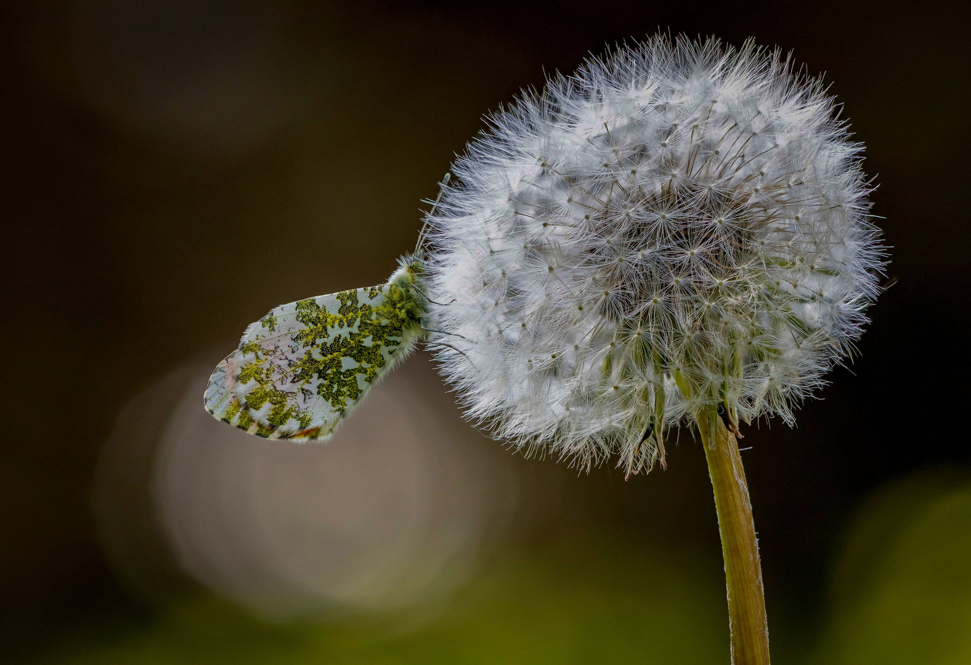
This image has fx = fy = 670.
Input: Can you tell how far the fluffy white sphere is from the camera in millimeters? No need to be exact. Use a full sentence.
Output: The fluffy white sphere sits 50 mm from the camera.
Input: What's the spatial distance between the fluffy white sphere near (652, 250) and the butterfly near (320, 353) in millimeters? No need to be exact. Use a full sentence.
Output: The segment joining the fluffy white sphere near (652, 250) and the butterfly near (320, 353) has a length of 37 mm.
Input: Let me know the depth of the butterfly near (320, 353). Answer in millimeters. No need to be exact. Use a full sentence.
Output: The camera sees the butterfly near (320, 353) at a depth of 71 mm.
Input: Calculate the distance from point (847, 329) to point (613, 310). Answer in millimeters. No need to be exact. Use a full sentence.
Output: Point (613, 310) lies at a distance from point (847, 329) of about 19 mm.
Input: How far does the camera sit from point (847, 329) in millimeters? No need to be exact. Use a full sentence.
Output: The camera sees point (847, 329) at a depth of 54 mm.
